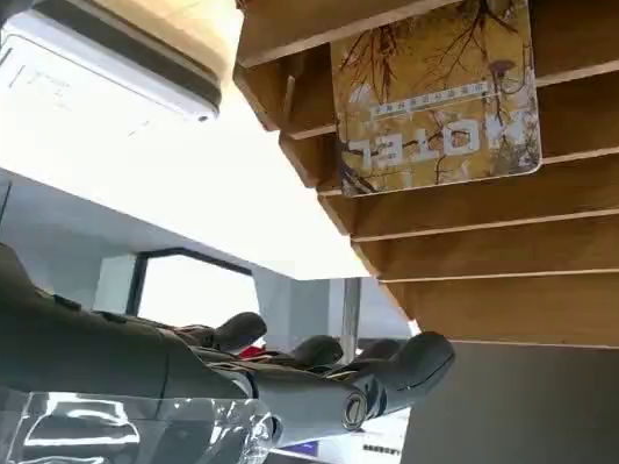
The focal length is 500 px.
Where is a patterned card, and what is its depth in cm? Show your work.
Pixel: (433, 72)
Opposite edges: (336, 103), (534, 77)
Apparent size = √((534 - 336)² + (103 - 77)²) = 200 px
Real size ≈ 5.2 cm
Distance from the camera = focal length × real size / apparent size = 500 × 5.2 / 200 = 13.0 cm
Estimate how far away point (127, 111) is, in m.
0.27
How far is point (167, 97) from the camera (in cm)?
25.7
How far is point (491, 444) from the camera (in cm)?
25.1
